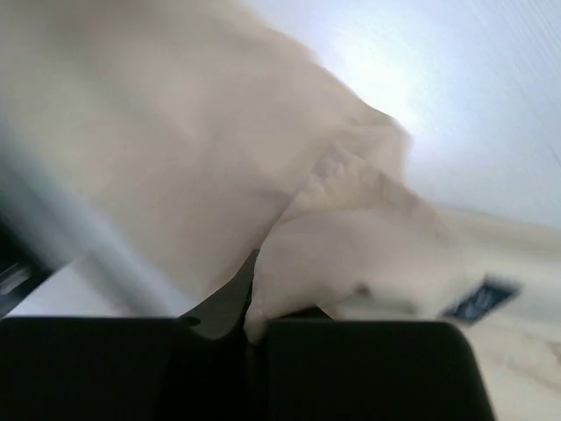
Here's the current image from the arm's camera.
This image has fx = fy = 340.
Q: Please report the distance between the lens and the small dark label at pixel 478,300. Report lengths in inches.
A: About 12.2 in.
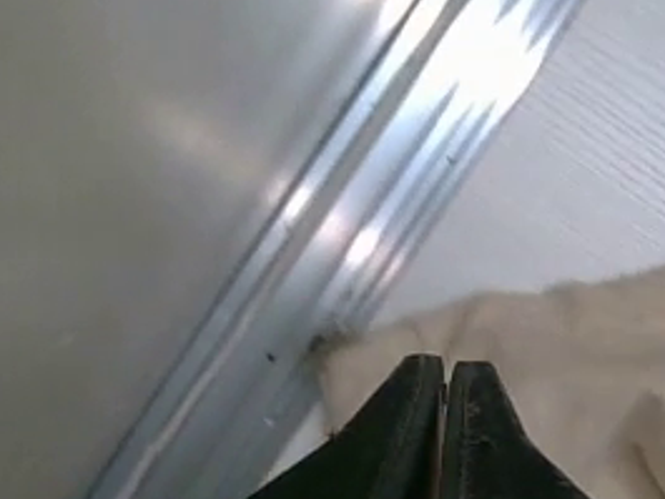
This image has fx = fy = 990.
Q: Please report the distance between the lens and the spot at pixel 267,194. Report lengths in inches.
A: About 17.3 in.
